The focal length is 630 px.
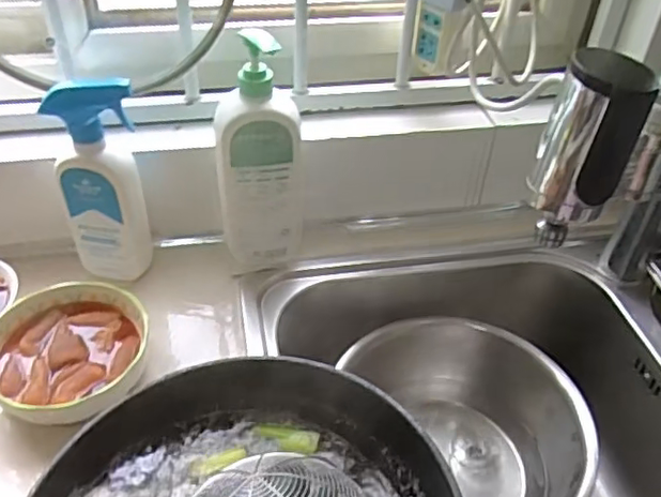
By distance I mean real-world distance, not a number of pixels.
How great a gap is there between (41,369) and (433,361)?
1.305 feet

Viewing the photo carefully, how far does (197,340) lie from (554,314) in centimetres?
41.1

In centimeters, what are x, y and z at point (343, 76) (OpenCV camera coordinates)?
(1.8, -23.6, 87.4)

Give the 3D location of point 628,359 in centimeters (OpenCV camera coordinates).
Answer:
(32.8, 12.2, 69.8)

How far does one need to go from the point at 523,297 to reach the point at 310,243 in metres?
0.27

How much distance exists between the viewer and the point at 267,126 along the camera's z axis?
2.084 feet

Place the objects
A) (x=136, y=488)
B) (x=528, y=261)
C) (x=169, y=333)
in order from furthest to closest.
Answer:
(x=528, y=261)
(x=169, y=333)
(x=136, y=488)

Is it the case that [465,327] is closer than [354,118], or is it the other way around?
[465,327]

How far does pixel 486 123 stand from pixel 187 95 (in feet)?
1.19

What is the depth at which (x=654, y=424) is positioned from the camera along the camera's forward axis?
675 mm

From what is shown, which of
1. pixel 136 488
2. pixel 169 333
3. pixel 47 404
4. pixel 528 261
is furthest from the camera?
pixel 528 261

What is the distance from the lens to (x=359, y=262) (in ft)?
2.65

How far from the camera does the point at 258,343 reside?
666mm

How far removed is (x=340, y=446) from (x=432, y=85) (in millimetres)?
458

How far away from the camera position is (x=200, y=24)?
0.70 m

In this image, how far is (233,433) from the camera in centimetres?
53.3

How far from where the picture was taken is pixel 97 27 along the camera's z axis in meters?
0.73

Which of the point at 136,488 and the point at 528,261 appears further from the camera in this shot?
the point at 528,261

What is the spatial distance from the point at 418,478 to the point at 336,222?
0.40 m

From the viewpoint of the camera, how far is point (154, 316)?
27.08 inches

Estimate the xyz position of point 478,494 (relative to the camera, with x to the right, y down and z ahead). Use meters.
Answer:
(0.172, 0.284, 0.735)

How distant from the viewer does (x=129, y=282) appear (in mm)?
718

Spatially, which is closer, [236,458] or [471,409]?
[236,458]
